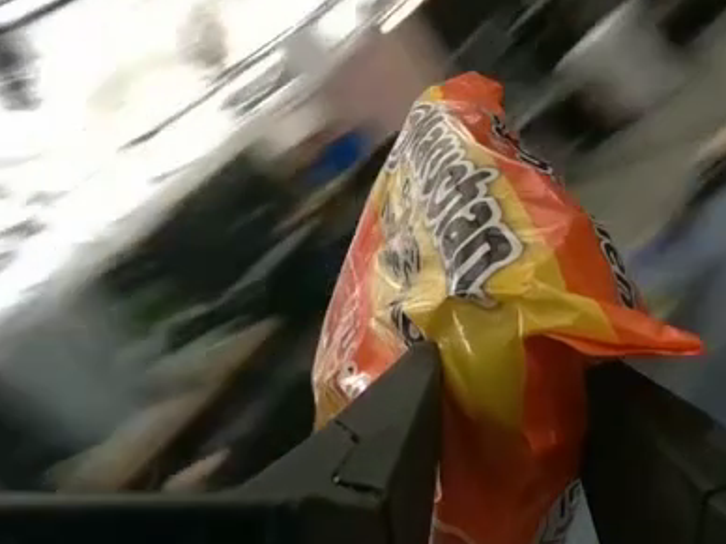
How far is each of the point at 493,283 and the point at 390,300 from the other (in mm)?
34

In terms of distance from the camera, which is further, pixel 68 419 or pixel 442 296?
pixel 68 419

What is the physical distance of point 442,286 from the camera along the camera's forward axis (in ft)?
0.322

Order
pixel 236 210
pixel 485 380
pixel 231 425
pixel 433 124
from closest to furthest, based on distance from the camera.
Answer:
pixel 485 380, pixel 433 124, pixel 231 425, pixel 236 210

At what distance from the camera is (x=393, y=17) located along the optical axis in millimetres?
3685

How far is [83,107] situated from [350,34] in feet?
4.964

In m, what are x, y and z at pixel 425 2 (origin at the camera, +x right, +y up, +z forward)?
(0.398, 1.687, 3.746)

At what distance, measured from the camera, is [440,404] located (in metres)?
0.090

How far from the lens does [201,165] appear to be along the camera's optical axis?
11.371ft

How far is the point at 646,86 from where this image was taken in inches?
141.89

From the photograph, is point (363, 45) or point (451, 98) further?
point (363, 45)

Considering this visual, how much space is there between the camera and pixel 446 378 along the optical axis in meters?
0.091

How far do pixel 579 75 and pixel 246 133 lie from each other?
206.4 centimetres

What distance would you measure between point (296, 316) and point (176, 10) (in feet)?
5.912

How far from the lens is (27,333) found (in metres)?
3.321

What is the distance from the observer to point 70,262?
3355mm

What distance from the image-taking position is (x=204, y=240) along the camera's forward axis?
11.366 feet

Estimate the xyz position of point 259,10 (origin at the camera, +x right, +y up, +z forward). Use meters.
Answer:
(-0.581, 1.501, 3.559)

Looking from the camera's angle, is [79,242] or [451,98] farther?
[79,242]

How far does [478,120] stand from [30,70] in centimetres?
371.8

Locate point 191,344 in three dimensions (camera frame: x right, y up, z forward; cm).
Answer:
(-89.7, -39.0, 341.2)

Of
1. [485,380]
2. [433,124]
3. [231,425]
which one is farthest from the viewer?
[231,425]

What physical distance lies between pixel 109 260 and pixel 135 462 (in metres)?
1.054
